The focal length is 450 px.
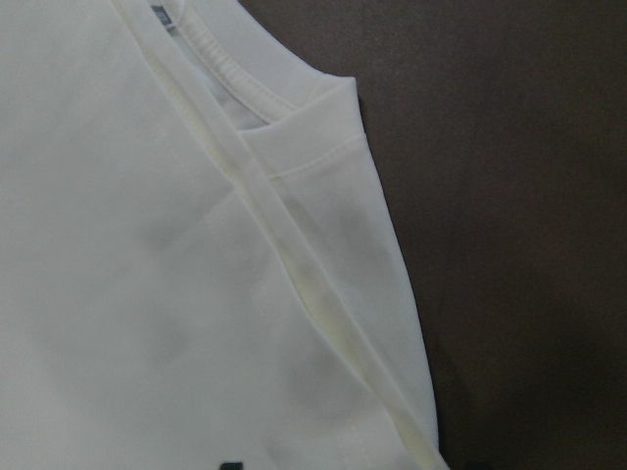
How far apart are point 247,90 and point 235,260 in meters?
0.069

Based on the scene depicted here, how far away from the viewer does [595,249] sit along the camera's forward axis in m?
0.143

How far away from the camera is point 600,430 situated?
0.136 m

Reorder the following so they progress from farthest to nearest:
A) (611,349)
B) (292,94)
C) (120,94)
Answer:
(120,94), (292,94), (611,349)

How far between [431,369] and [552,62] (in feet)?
0.366

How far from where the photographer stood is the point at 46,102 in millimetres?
211

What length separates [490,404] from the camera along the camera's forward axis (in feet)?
0.478

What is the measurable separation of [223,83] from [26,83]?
106 mm

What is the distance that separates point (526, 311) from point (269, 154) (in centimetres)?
10.7

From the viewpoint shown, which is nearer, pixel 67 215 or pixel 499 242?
pixel 499 242

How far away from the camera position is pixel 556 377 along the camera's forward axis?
0.463ft

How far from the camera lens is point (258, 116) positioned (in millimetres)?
180

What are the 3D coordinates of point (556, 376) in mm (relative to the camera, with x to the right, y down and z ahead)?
(76, 45, 141)

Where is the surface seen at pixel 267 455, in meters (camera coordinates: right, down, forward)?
(-0.017, 0.079, 0.162)

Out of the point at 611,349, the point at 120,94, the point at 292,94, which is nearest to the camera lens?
the point at 611,349

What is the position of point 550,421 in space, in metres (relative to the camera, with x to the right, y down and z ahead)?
(0.073, 0.058, 0.140)

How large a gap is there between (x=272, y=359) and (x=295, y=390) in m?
0.013

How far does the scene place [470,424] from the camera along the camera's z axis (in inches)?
5.78

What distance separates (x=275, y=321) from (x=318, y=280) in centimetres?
2.2

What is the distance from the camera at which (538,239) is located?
14.8 centimetres

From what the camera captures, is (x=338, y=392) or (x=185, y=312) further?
(x=185, y=312)

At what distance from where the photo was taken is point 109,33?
0.670ft

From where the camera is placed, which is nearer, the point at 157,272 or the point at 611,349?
the point at 611,349
